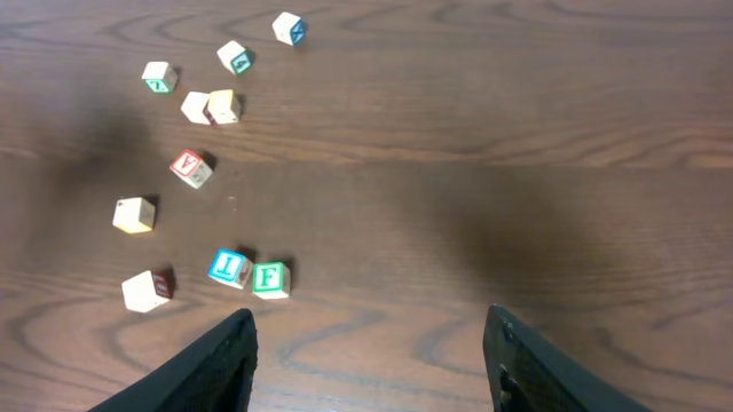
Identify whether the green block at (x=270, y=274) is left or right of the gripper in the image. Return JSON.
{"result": "left"}
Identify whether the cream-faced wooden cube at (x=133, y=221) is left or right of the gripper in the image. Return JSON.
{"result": "left"}
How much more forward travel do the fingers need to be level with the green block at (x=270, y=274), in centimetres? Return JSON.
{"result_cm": 23.8}
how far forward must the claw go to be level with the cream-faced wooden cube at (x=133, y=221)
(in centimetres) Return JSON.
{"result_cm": 29.6}
